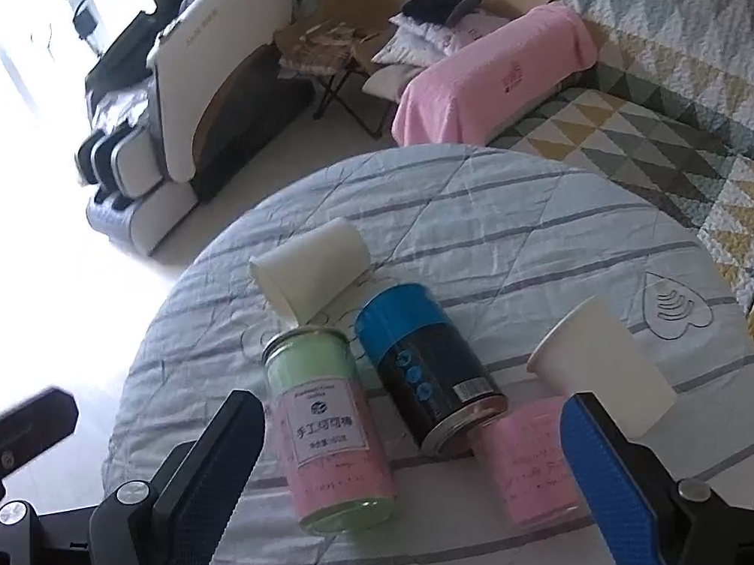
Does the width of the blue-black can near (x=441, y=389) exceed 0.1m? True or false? False
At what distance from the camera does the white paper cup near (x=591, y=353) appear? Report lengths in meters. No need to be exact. 0.27m
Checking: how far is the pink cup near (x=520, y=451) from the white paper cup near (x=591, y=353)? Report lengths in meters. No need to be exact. 0.07m
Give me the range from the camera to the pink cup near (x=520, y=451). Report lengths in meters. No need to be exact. 0.24m
